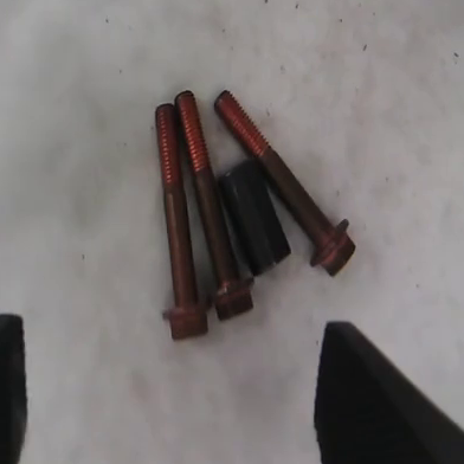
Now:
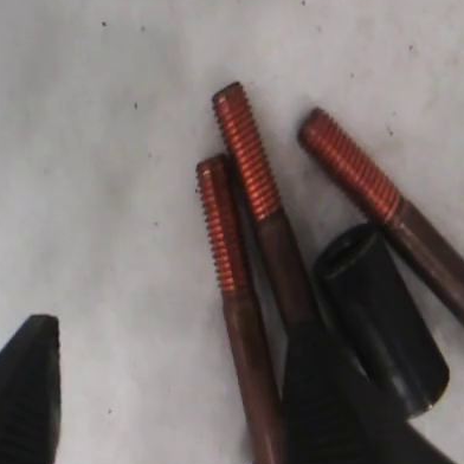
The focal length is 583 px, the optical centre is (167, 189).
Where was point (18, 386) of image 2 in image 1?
on the gripper
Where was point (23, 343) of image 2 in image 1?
on the gripper
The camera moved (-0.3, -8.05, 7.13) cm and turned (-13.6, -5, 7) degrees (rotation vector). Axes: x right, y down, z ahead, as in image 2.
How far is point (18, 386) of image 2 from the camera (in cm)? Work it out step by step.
In image 1: it moves with the camera, so can't triangulate
Estimated depth: about 9.0 cm
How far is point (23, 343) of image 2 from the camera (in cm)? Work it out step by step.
In image 1: it moves with the camera, so can't triangulate
Estimated depth: about 10.1 cm
